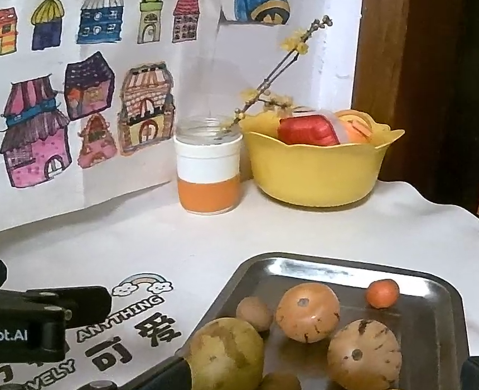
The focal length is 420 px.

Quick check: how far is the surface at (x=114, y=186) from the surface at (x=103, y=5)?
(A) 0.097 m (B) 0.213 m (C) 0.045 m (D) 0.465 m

(B) 0.213 m

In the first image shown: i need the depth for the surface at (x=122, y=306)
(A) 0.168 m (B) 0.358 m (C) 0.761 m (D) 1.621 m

(B) 0.358 m

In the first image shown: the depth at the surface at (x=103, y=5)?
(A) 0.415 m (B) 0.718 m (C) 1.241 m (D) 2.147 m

(A) 0.415 m

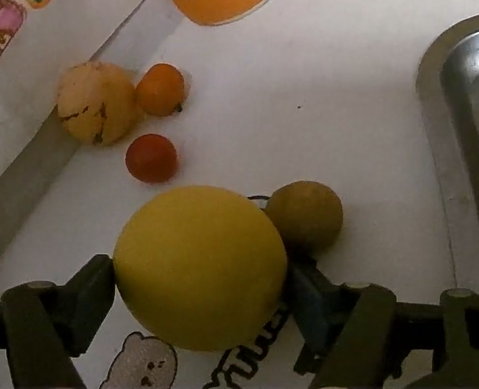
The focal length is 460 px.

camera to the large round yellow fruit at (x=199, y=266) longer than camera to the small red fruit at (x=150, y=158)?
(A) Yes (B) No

(B) No

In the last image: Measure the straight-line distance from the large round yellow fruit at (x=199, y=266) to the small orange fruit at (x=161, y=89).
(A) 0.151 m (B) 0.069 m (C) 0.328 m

(A) 0.151 m

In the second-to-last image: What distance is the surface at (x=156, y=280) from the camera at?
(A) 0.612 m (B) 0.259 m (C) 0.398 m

(C) 0.398 m

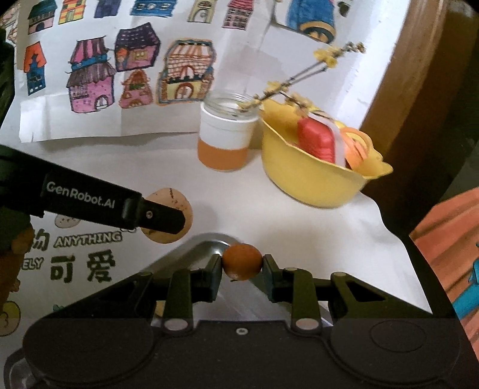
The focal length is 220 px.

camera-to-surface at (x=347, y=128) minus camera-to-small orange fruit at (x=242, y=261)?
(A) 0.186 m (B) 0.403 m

(A) 0.186 m

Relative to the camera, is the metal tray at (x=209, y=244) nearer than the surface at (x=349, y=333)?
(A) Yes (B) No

(B) No

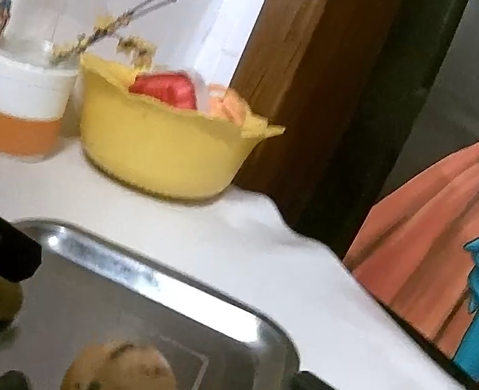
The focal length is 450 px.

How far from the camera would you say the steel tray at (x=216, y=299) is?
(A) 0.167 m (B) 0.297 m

(B) 0.297 m

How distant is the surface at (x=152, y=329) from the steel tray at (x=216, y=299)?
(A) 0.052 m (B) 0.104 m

(A) 0.052 m

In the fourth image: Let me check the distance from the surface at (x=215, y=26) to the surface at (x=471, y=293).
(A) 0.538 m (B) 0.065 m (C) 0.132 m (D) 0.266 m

(A) 0.538 m

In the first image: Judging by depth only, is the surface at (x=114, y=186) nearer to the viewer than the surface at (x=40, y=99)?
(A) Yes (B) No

(B) No

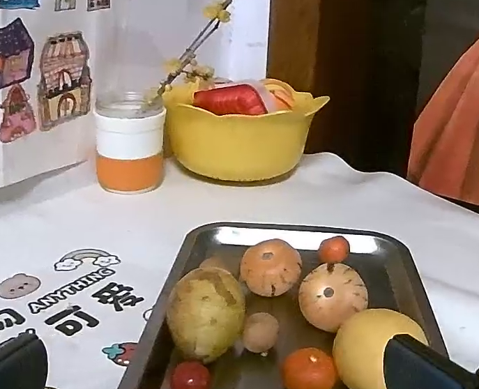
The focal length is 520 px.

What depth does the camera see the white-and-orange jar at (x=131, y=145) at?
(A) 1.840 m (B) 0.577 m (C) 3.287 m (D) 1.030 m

(B) 0.577 m

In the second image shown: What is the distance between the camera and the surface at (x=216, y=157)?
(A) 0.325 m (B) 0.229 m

(B) 0.229 m

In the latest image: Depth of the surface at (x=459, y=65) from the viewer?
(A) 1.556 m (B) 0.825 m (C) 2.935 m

(B) 0.825 m

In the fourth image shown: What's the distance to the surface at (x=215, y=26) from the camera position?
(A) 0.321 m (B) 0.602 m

(B) 0.602 m

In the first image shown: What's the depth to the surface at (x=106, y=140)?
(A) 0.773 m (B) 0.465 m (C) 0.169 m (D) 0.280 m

(B) 0.465 m

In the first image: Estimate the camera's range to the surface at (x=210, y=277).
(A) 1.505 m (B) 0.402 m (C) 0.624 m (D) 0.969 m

(B) 0.402 m

